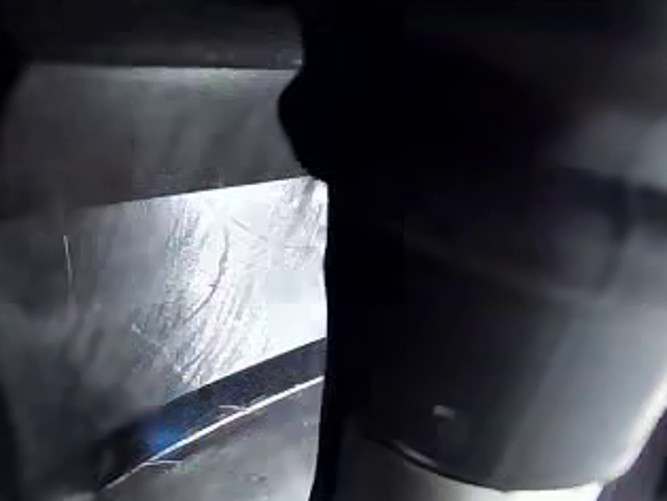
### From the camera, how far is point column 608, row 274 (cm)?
Approximately 6 cm

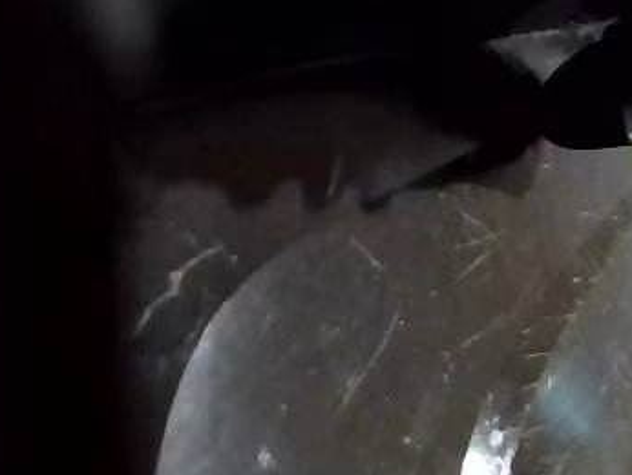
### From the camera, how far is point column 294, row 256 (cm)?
Approximately 10 cm

